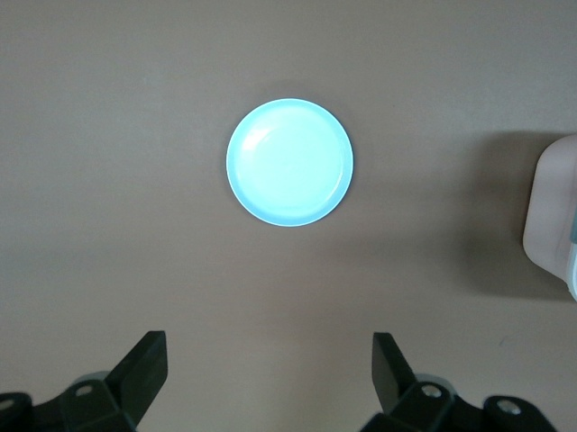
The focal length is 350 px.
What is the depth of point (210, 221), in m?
0.550
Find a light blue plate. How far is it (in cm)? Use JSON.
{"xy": [289, 155], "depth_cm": 51.9}
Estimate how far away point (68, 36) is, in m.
0.506
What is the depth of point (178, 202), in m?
0.546
